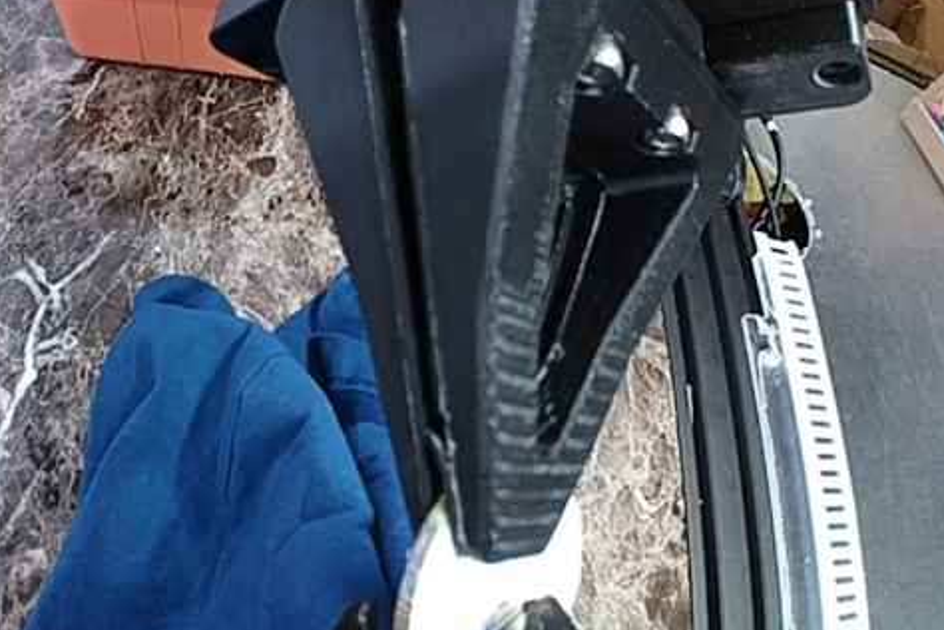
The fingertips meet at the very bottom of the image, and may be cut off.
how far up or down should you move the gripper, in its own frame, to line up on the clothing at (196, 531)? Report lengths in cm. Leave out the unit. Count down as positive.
9.1
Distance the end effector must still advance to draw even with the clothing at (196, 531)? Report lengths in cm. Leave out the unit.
10.2
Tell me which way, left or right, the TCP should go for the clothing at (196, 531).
left
